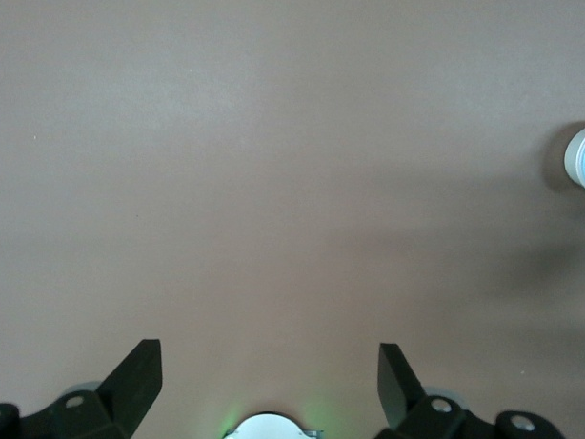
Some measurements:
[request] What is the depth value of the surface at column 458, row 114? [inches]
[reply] 23.0 in
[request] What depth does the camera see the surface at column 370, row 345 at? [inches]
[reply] 26.5 in
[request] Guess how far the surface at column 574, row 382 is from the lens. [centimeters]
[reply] 67.3 cm
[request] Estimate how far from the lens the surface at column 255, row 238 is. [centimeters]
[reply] 63.7 cm
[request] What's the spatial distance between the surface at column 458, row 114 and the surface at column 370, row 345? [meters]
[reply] 0.424 m
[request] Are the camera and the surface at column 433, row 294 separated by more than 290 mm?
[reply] yes
